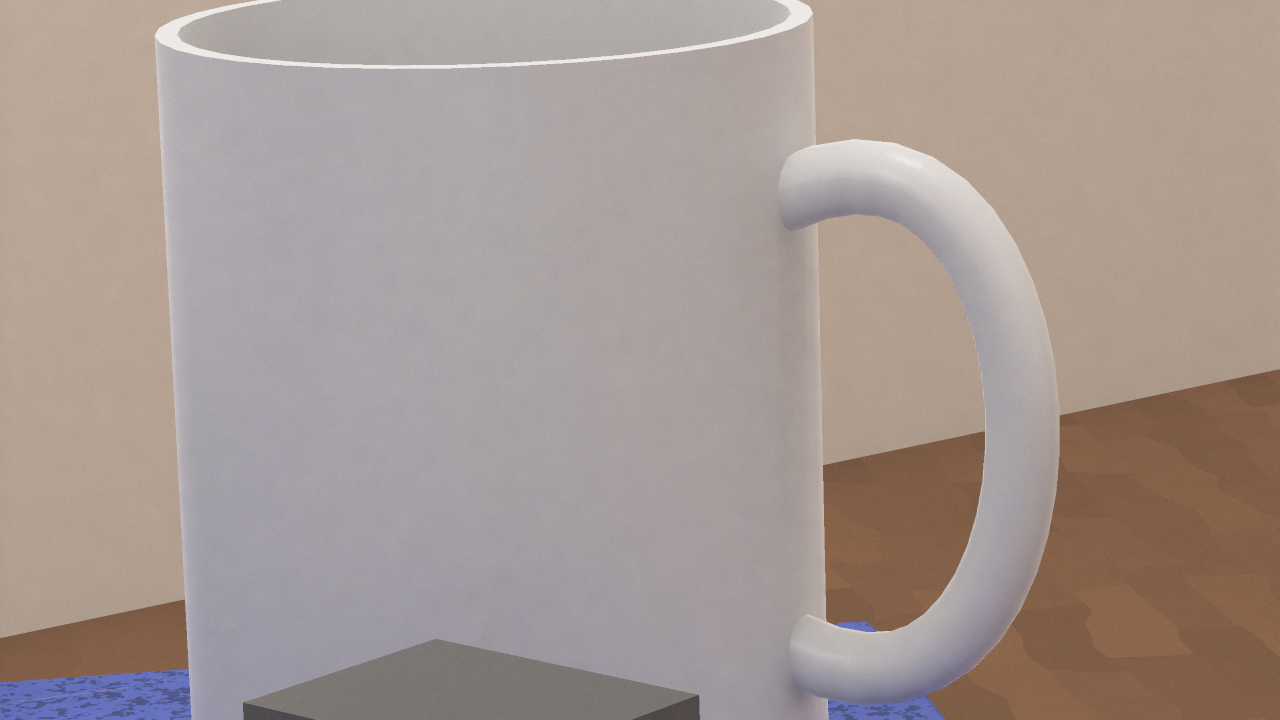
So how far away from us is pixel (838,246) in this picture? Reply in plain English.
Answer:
Seen from the camera, pixel (838,246) lies at a depth of 3.70m.
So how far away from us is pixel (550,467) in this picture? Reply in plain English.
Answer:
Seen from the camera, pixel (550,467) lies at a depth of 0.56m.
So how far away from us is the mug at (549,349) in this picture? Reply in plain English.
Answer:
Seen from the camera, the mug at (549,349) lies at a depth of 0.55m.
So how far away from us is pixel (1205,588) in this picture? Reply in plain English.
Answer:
Seen from the camera, pixel (1205,588) lies at a depth of 3.29m.
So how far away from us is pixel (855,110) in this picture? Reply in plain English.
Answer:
Seen from the camera, pixel (855,110) lies at a depth of 3.68m.
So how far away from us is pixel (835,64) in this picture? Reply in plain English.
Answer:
Seen from the camera, pixel (835,64) lies at a depth of 3.66m.
